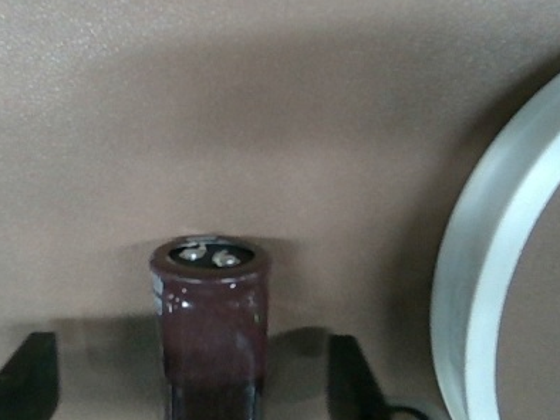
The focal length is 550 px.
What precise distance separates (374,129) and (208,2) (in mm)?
54

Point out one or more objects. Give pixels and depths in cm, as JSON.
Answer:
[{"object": "dark maroon capacitor", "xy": [209, 351], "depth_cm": 13.2}]

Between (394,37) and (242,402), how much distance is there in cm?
9.8

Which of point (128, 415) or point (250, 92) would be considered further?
point (128, 415)

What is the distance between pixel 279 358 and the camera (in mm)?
160

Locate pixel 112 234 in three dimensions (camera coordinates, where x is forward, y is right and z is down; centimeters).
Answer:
(14.7, -4.5, 0.7)

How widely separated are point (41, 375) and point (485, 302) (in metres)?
0.11

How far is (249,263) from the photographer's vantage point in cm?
13.5

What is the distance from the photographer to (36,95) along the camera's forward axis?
136 millimetres

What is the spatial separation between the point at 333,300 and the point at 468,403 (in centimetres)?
4.1

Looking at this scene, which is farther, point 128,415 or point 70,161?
point 128,415

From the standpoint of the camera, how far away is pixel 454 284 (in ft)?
0.47

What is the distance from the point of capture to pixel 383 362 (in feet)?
0.53

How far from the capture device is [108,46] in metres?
0.13

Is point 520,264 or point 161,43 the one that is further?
point 520,264

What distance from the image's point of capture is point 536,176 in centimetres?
12.6

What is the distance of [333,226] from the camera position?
0.15 m

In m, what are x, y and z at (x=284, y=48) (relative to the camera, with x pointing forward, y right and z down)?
(0.138, 0.001, -0.041)
